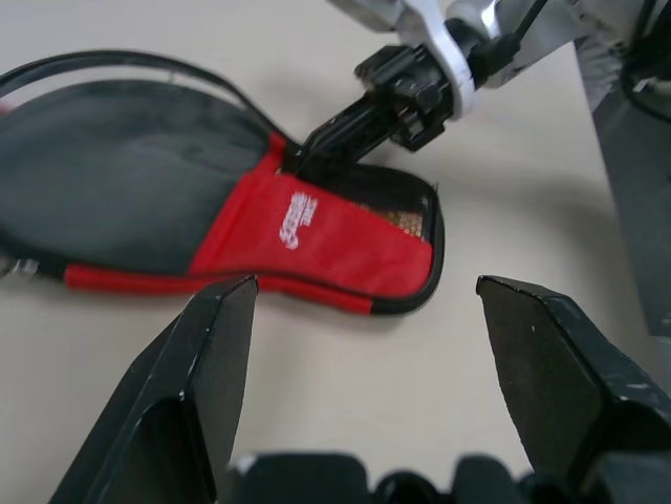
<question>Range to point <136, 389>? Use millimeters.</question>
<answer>Maybe 60 millimeters.</answer>
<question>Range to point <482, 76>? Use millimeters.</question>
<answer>Maybe 248 millimeters.</answer>
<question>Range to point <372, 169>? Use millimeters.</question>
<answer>Maybe 281 millimeters.</answer>
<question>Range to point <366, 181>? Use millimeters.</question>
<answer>Maybe 276 millimeters.</answer>
